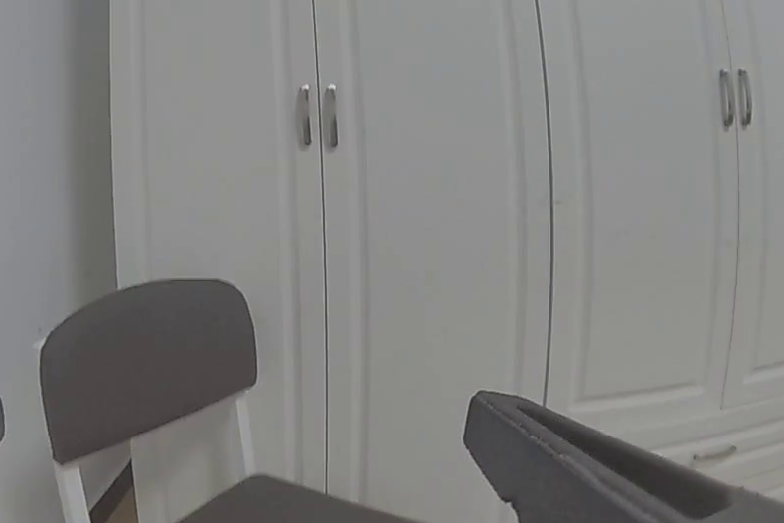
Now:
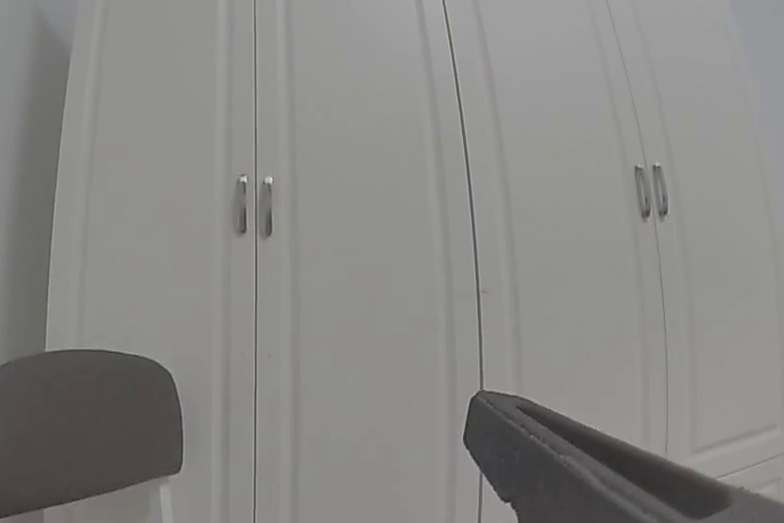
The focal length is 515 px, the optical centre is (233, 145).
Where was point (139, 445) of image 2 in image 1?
[211, 371]
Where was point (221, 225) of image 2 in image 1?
[284, 137]
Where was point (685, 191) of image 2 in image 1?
[769, 97]
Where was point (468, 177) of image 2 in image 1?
[544, 79]
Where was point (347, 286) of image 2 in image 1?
[416, 197]
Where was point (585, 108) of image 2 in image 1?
[670, 4]
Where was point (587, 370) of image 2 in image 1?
[658, 284]
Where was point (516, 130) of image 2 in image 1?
[596, 27]
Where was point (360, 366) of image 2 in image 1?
[429, 278]
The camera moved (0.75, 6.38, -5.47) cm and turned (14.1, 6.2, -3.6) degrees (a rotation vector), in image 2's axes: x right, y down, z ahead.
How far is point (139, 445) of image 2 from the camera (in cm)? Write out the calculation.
Match in image 1: (211, 371)
Lens distortion: too large to triangulate
Depth ~ 69.8 cm
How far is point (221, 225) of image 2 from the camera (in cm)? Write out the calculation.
Match in image 1: (284, 137)
Lens distortion: small
With the camera's turn undone = (284, 137) rotated by (-14.1, -6.2, 3.6) degrees = (225, 267)
Parallax in y = 267 - 225 = 42 px
Pixels from centre = 267 - 145 = 122 px
Depth = (focal length * move down - pixels from centre * move ahead) / parallax = (515 * 6.38 - 122 * (-5.47)) / 42 = (3285.7 - (-667.34)) / 42 = 3953.04 / 42 = 94.1 cm
